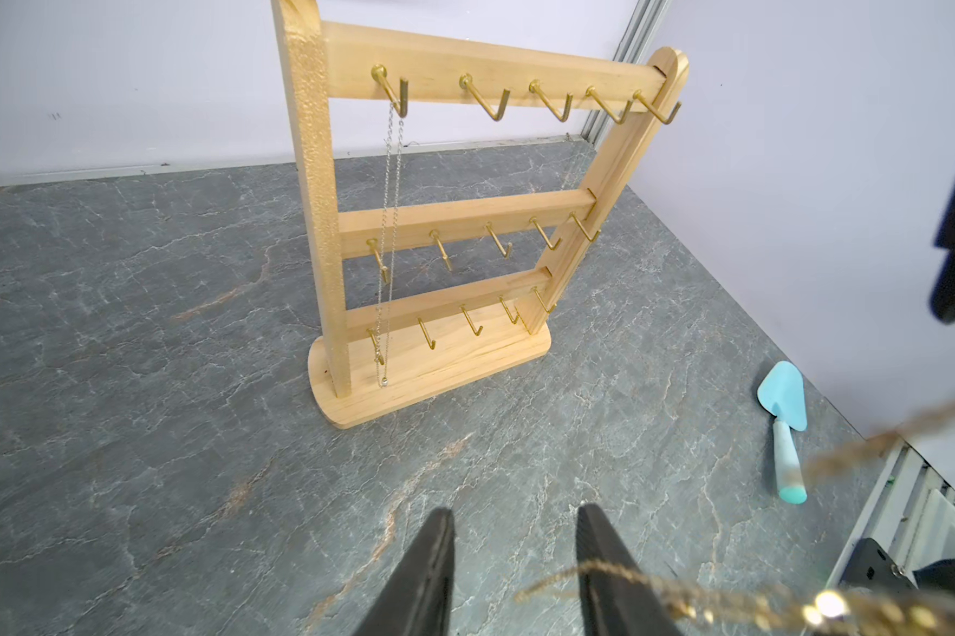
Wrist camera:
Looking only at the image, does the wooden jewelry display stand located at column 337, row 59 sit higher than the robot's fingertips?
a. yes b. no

a

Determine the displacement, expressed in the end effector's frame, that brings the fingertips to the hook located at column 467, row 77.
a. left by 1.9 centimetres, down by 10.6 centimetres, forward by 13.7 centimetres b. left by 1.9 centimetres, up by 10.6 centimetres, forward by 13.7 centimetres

b

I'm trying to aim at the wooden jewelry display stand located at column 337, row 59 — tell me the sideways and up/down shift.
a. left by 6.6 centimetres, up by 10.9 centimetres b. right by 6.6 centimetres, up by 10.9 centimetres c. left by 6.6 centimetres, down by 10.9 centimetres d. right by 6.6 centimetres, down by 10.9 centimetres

a

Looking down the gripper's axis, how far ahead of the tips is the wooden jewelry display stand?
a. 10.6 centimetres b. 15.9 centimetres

a

